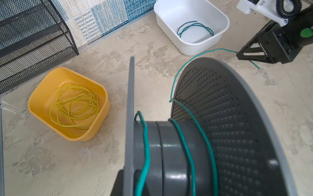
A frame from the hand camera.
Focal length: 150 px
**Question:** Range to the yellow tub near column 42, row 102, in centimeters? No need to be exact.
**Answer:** ~44 centimeters

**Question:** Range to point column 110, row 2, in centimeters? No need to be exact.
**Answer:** ~53 centimeters

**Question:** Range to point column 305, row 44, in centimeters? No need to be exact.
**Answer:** ~30 centimeters

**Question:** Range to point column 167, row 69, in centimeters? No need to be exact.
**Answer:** ~51 centimeters

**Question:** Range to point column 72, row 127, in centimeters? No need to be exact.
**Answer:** ~42 centimeters

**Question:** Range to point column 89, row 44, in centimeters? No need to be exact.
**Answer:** ~57 centimeters

